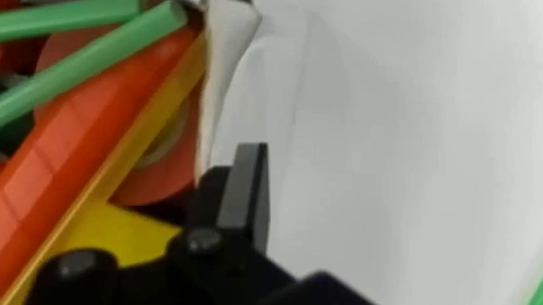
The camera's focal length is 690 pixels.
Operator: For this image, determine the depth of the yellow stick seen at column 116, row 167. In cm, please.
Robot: About 19.1 cm
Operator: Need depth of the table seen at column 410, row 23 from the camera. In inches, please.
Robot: About 10.0 in
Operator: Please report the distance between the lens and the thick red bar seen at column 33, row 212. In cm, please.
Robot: About 18.8 cm
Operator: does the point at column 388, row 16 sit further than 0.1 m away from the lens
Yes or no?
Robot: Yes
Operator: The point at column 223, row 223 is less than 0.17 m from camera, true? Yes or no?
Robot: Yes
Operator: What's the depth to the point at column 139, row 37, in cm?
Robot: About 17.8 cm
